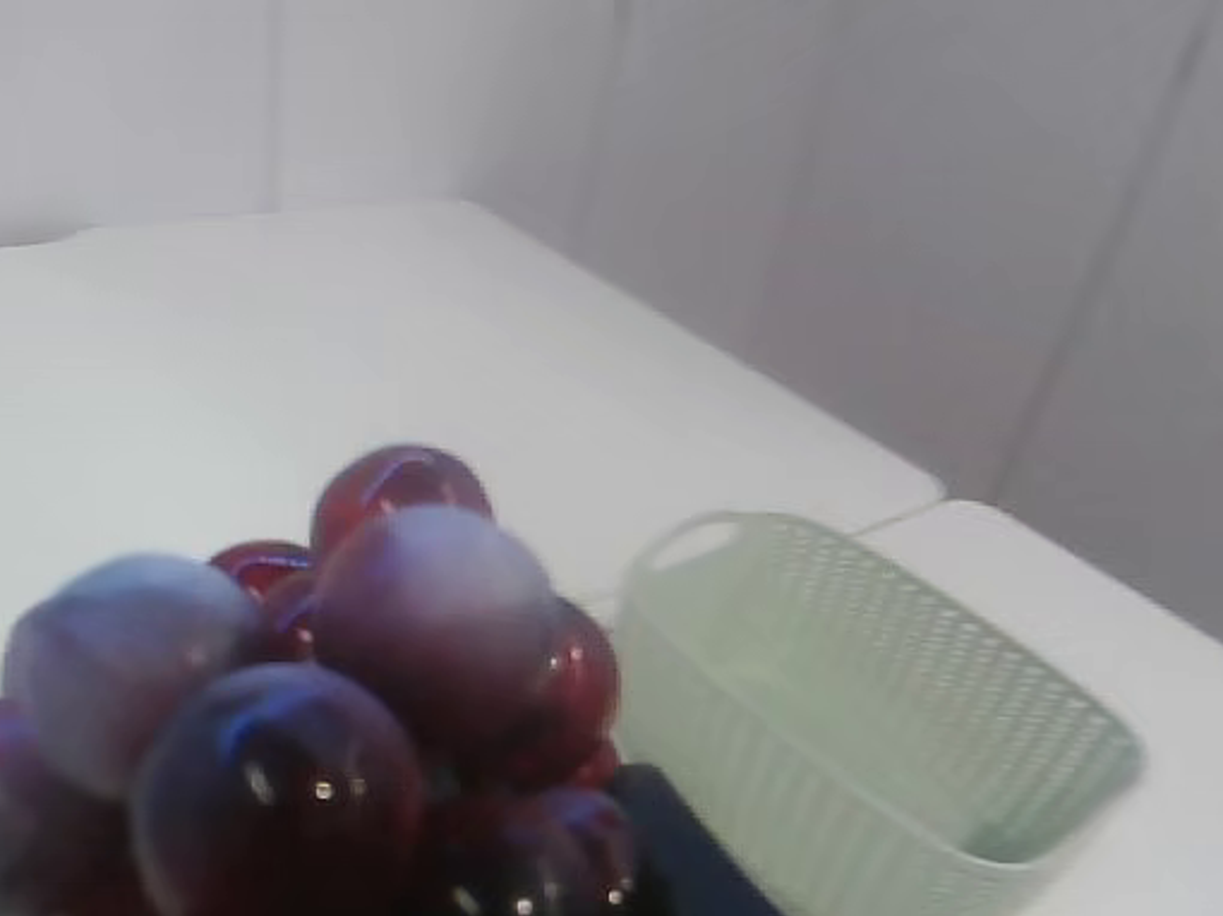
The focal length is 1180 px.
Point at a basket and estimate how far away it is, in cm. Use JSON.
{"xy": [893, 746], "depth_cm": 56.9}
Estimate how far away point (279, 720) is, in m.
0.08
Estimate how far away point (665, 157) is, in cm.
121.0
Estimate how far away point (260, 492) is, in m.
0.66
